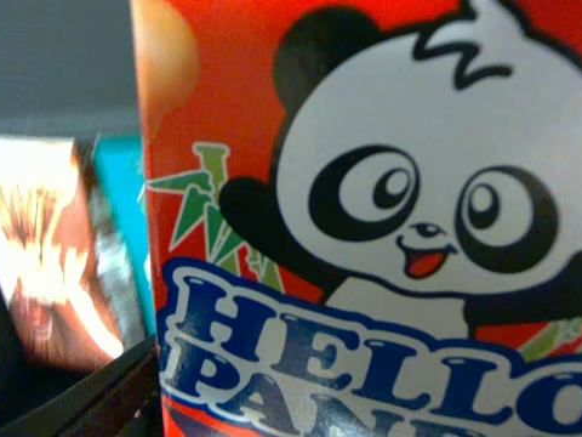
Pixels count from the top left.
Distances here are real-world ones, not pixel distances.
spatial distance the point at (21, 390) to the point at (23, 304) ... 6.2 cm
the point at (192, 204) range from camera ... 5.9 cm
proximity winner the point at (102, 310) vs the point at (340, 319) ... the point at (340, 319)
estimated 3D distance, the point at (340, 319) to the point at (192, 204) ... 2.8 cm
camera distance difference the point at (23, 304) vs the point at (210, 322) ... 18.3 cm
